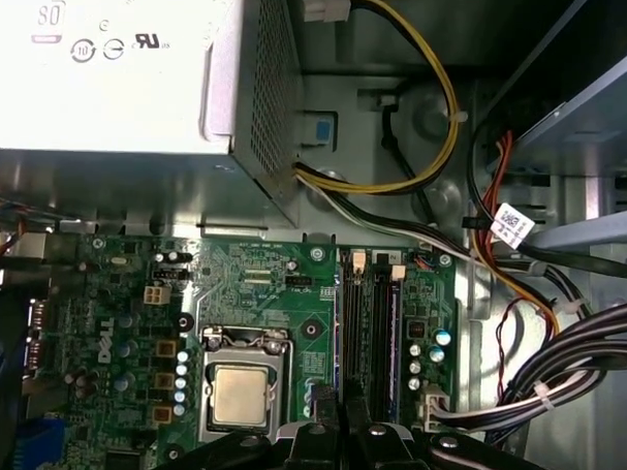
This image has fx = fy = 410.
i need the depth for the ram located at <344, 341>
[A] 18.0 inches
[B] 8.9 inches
B

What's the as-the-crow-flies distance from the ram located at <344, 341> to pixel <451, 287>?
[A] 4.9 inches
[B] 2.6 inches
B

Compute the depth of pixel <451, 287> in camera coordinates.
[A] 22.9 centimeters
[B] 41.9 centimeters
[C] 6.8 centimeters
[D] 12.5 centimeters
A

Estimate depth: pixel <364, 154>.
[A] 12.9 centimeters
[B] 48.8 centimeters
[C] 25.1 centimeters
C

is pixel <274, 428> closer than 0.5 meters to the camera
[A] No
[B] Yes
B

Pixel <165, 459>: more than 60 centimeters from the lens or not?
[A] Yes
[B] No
B

